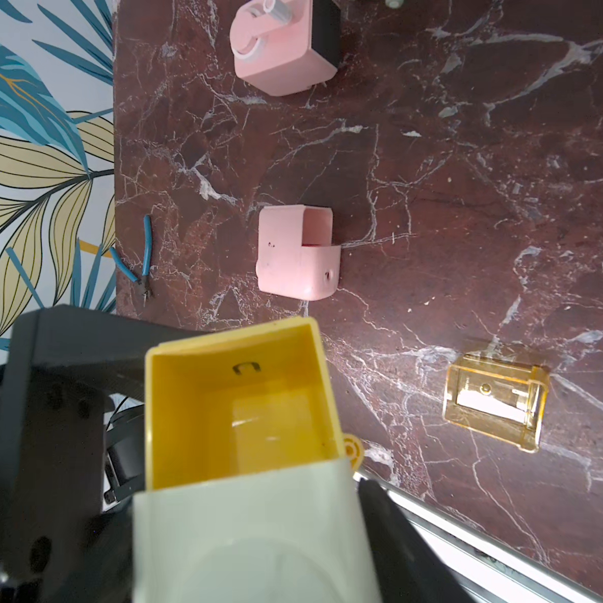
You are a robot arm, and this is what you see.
Lining up the fingers on the pink sharpener at (283, 34) means moving them 1.9 centimetres to the right and 14.3 centimetres up.
The forward distance from the fingertips along the approach axis to the pink sharpener at (283, 34) is 27.0 centimetres.
